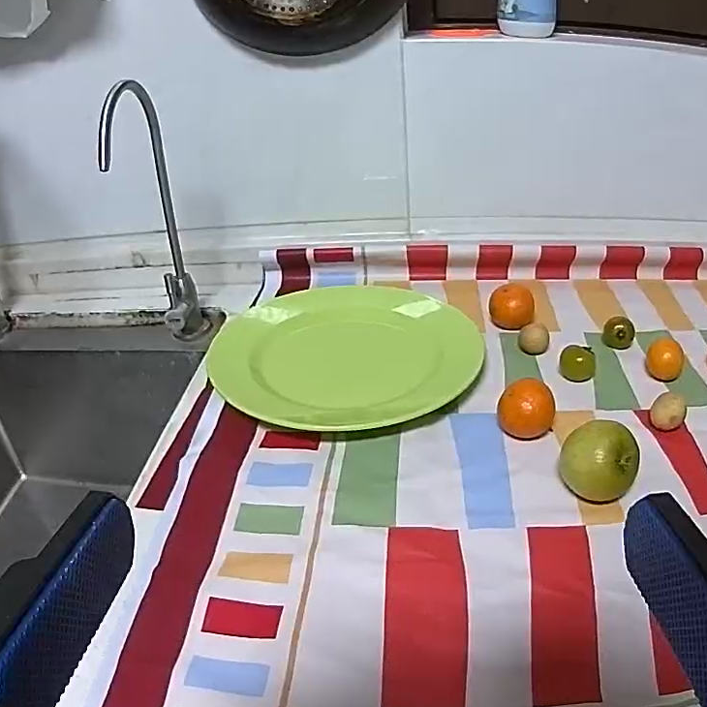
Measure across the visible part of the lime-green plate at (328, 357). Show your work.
Physical size ~ 21.7 cm
Edges: (206, 358), (483, 358)
Size in the image = 483 - 206 = 277 px
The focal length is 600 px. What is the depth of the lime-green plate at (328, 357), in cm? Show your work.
Depth = focal length * physical size / size in the image = 600 * 21.7 / 277 = 47.0 cm
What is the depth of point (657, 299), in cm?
56.0
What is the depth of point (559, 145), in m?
0.56
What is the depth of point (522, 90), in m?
0.54
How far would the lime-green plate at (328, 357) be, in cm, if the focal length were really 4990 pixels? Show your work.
Depth = focal length * physical size / size in the image = 4990 * 21.7 / 277 = 390.9 cm
